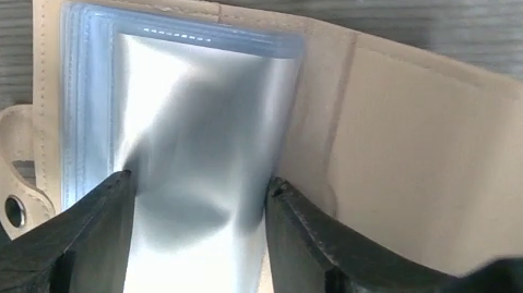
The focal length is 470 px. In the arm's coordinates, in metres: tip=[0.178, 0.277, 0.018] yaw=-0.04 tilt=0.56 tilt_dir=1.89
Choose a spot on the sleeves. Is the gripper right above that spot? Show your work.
Sleeves: at (79, 81)
Where the gripper would land: (201, 183)
Gap right in the picture ≈ -0.041 m
Gap up in the picture ≈ 0.030 m
Picture right, in the arm's axes = (cos(yaw), sin(yaw)) = (cos(-0.04), sin(-0.04)) = (0.999, -0.040)
Picture up, in the arm's axes = (-sin(yaw), cos(yaw)) = (0.040, 0.999)
Move = gap right * picture right + gap up * picture up = -0.041 * (0.999, -0.040) + 0.030 * (0.040, 0.999) = (-0.040, 0.032) m
New position = tip + move = (0.178, 0.277) + (-0.040, 0.032) = (0.138, 0.309) m
Length of the move = sqrt((-0.040)^2 + 0.032^2) = 0.051 m
Lined up (within 0.02 m)? 0.051 >= 0.02, so no
